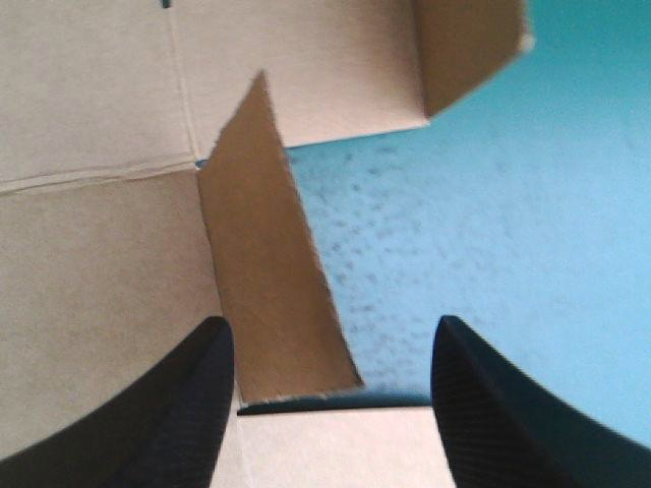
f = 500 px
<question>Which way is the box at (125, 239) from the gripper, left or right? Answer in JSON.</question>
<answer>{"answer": "left"}</answer>
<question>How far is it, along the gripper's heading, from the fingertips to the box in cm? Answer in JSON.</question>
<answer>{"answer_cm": 7.6}</answer>
